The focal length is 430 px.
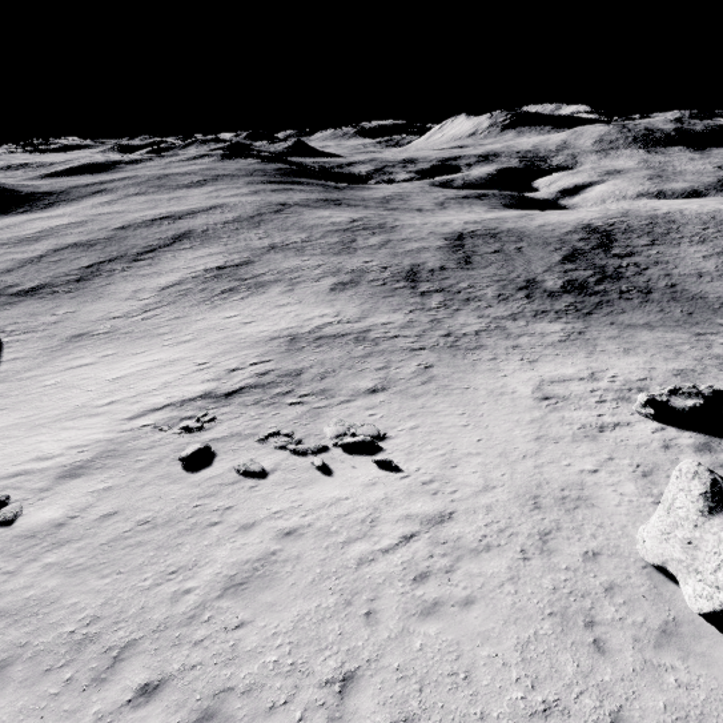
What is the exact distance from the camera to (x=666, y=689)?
24.1ft

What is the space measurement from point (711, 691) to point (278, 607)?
7425 millimetres

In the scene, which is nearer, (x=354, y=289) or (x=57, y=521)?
(x=57, y=521)

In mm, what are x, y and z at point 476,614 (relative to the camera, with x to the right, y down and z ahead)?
(2200, 4871, 8642)

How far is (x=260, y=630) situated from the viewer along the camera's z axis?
328 inches

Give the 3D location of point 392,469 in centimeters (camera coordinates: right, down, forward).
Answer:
(97, 346, 1413)

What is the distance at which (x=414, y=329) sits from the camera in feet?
101

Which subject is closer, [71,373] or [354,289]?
[71,373]

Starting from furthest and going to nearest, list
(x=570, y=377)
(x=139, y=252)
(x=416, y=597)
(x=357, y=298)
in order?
(x=139, y=252), (x=357, y=298), (x=570, y=377), (x=416, y=597)

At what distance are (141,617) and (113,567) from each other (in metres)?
1.90

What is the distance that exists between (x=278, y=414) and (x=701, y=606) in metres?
14.7

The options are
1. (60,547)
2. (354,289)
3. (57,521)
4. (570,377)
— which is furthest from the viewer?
(354,289)

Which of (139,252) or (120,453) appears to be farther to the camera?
(139,252)

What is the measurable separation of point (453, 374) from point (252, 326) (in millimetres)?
16433

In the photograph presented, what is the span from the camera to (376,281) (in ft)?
141

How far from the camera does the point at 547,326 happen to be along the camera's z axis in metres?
33.4

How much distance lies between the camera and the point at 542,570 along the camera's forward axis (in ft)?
31.9

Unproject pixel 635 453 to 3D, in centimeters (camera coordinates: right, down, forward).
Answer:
(947, 312, 1530)

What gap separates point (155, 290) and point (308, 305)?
2111cm

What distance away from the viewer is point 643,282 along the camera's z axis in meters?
42.7

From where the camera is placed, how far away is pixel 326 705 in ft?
23.2

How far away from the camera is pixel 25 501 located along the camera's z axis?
12663mm

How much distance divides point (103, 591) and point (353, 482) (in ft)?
22.3
